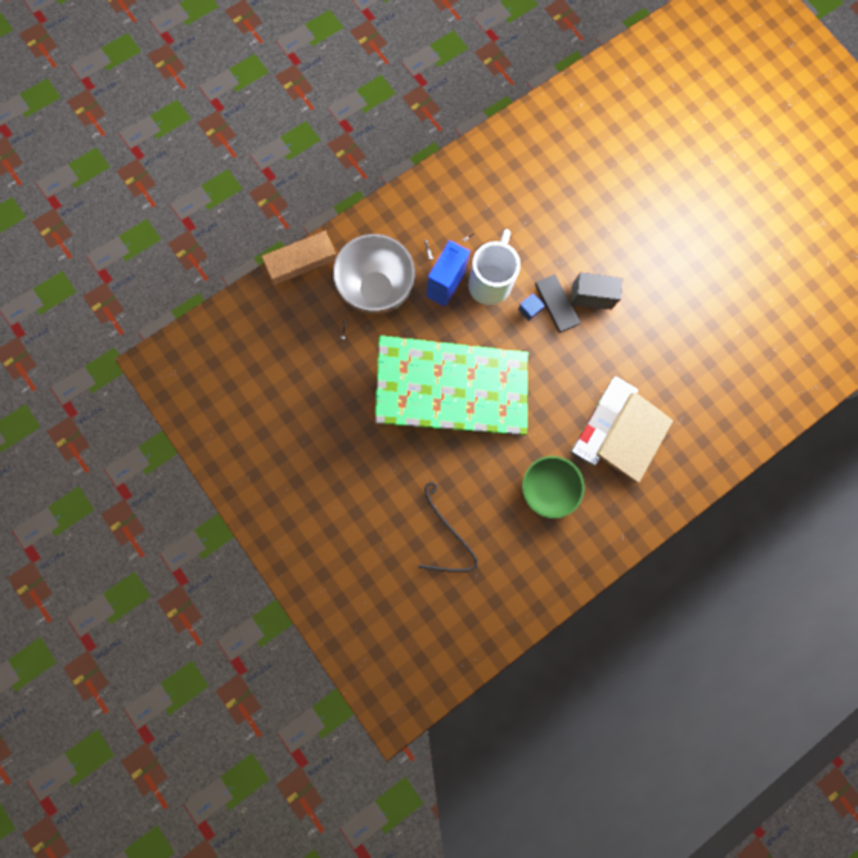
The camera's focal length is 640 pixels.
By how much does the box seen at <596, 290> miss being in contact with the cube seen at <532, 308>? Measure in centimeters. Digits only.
4.8
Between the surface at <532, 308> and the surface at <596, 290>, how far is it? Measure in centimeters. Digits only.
9.8
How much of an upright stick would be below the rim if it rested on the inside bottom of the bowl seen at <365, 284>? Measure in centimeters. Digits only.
5.7
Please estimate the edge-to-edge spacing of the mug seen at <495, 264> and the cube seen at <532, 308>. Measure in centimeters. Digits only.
2.5
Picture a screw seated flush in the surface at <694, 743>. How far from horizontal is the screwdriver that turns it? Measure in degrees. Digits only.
0
